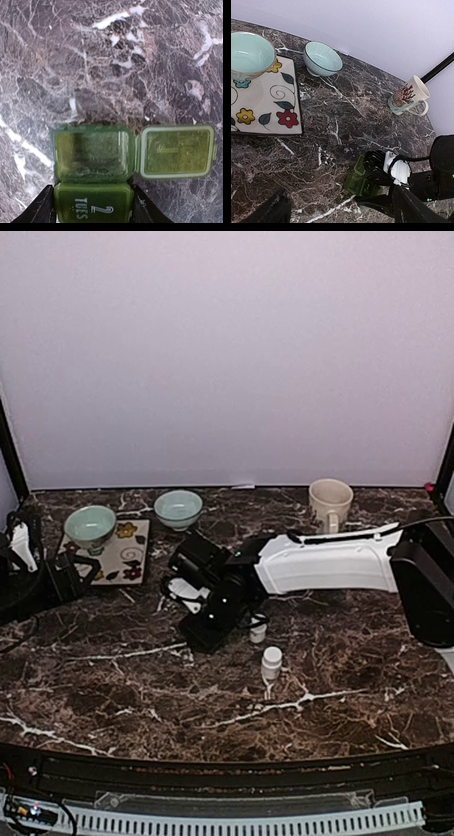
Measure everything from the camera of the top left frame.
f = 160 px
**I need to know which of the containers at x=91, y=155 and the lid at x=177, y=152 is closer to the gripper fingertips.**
the containers

